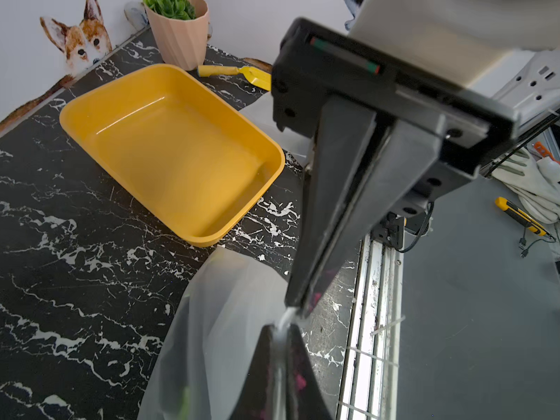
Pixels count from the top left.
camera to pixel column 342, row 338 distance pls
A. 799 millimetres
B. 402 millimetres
B.
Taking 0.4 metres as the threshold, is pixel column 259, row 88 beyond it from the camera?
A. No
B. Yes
B.
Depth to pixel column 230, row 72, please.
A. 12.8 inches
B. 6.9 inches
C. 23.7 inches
C.
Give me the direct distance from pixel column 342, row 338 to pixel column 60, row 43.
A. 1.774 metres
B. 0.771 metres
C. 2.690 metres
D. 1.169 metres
B.
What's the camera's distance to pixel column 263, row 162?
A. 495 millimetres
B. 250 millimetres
A.
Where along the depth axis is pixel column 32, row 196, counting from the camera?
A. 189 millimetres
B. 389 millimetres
B.
